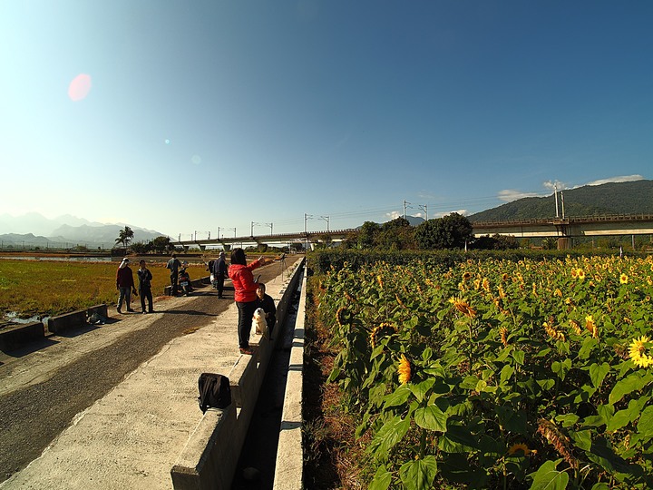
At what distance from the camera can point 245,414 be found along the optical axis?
388 centimetres

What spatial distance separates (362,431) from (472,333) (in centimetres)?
118

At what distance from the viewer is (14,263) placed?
110 ft

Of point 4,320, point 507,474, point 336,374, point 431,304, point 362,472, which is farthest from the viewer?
point 4,320

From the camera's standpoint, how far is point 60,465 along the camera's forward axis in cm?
309

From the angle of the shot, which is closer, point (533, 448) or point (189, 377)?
point (533, 448)

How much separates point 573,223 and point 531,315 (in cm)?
6186

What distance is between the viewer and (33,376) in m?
5.11

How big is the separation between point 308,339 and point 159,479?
386 centimetres

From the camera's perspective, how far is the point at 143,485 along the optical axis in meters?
2.85

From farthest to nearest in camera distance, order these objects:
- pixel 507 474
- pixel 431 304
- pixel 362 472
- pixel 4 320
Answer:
pixel 4 320, pixel 431 304, pixel 362 472, pixel 507 474

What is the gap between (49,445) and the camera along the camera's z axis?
3379 mm

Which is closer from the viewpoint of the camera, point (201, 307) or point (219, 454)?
point (219, 454)

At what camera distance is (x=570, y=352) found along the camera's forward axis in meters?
2.23

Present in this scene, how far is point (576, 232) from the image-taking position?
172 feet

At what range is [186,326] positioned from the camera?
8.15m

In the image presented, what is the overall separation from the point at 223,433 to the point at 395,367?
175cm

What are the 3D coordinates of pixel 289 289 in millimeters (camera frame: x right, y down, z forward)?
(-1421, 1702, 12391)

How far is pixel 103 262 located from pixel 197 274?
24.2m

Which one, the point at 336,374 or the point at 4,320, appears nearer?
the point at 336,374

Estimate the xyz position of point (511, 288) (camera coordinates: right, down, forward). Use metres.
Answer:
(2.69, 0.63, 4.67)

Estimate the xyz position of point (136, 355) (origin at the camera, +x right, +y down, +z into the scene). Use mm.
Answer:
(-3565, 2067, 6008)

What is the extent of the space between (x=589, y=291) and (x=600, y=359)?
3115 millimetres
